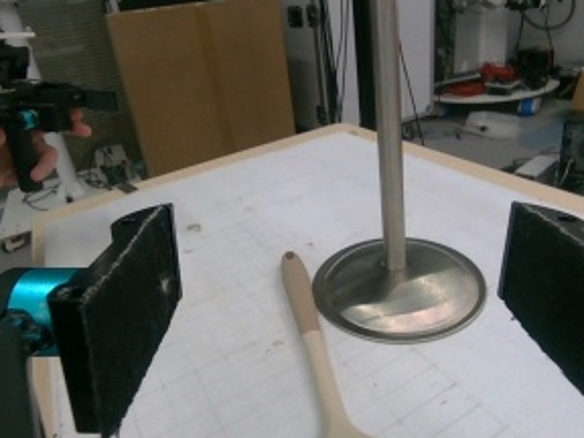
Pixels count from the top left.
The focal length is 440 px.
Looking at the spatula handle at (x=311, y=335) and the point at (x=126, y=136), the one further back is the point at (x=126, y=136).
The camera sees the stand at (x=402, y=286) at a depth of 36 centimetres.
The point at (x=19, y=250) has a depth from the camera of 215 centimetres.
